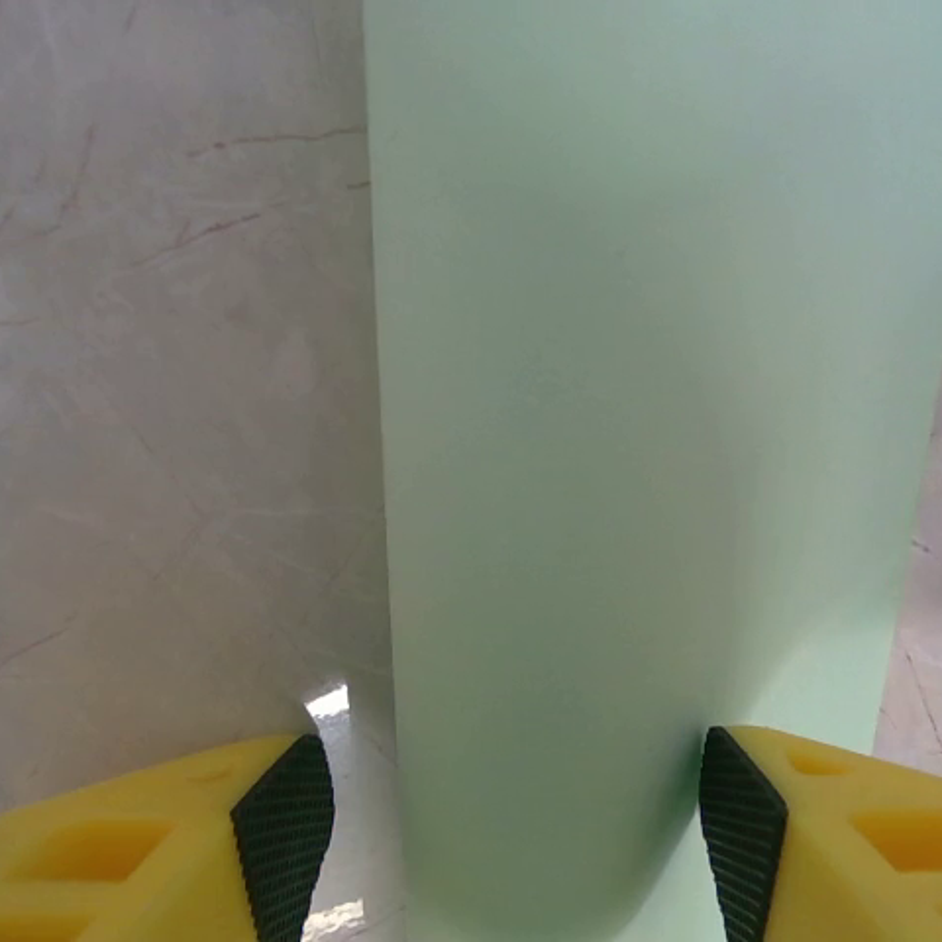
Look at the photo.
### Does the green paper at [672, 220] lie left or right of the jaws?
Right

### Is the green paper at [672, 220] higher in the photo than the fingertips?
Yes

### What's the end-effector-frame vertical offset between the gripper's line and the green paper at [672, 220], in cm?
6.0 cm up

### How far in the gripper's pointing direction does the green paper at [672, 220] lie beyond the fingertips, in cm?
2.1 cm

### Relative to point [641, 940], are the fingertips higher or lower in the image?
Higher

